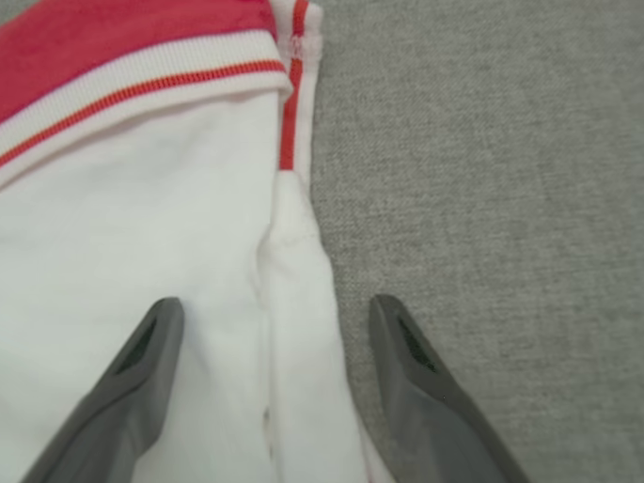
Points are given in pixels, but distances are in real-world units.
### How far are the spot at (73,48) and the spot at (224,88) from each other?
4 centimeters.

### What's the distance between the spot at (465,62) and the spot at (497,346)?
8 centimeters.

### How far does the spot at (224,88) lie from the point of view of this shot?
11 centimeters.

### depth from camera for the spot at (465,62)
13 centimeters.

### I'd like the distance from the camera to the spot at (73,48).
12 centimeters.

